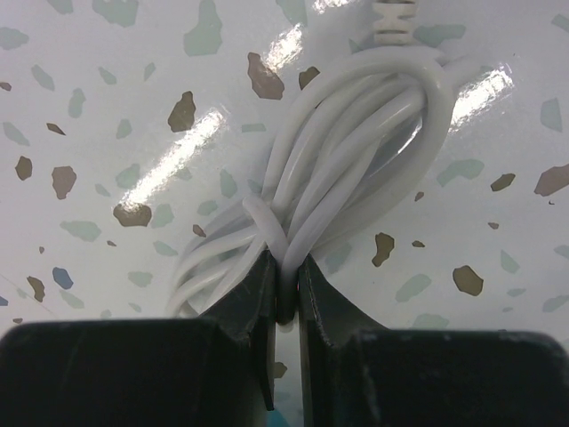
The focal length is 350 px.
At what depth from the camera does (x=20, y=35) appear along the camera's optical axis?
0.147m

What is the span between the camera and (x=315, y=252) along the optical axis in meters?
0.174

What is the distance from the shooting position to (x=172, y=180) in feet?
0.558

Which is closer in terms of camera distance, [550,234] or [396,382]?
[396,382]

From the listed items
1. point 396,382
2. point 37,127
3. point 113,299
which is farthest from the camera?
point 113,299

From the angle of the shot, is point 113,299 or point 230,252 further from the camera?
point 113,299

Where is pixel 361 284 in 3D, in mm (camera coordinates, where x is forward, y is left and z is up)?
(185, -37, -34)

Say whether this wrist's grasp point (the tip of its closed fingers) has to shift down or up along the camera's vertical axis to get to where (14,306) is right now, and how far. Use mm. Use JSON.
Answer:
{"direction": "down", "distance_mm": 38}

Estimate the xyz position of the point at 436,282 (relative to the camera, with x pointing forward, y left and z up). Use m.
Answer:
(0.179, -0.074, -0.033)

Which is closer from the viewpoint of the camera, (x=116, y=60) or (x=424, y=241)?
(x=116, y=60)

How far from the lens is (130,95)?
0.154 meters

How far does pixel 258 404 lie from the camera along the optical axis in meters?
0.077

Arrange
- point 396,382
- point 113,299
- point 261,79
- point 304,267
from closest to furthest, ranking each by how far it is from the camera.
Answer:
point 396,382 < point 304,267 < point 261,79 < point 113,299

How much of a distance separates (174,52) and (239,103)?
1.30 inches

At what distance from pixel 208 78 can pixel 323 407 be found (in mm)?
131

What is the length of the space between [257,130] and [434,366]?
5.37 inches

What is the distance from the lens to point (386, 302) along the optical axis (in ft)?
0.616

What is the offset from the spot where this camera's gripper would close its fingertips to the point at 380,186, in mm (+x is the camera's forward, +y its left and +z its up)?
(1, -40, 32)

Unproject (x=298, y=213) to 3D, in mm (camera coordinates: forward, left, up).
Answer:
(151, -3, 3)

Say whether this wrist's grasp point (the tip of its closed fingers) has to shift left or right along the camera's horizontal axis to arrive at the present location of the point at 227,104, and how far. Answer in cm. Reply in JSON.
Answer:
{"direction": "left", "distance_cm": 2.6}

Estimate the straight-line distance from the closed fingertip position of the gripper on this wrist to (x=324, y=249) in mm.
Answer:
31

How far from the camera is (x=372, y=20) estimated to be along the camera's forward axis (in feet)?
0.429

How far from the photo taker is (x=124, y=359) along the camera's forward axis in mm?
32

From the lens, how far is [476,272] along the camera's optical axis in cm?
17.4

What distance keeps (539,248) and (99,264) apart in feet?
0.757

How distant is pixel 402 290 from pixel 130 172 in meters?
0.150
